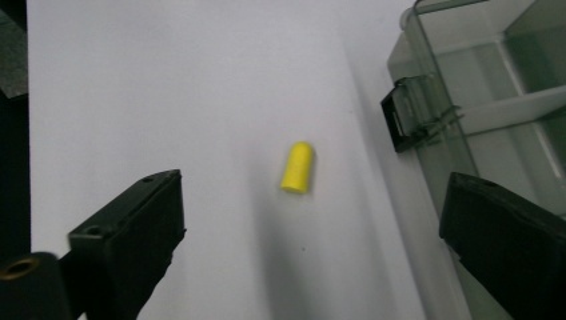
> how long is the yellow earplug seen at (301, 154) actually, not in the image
It's about 0.9 inches long.
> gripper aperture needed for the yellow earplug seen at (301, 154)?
0.4 inches wide.
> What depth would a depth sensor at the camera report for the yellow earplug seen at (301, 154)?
Somewhere near 5.4 inches.
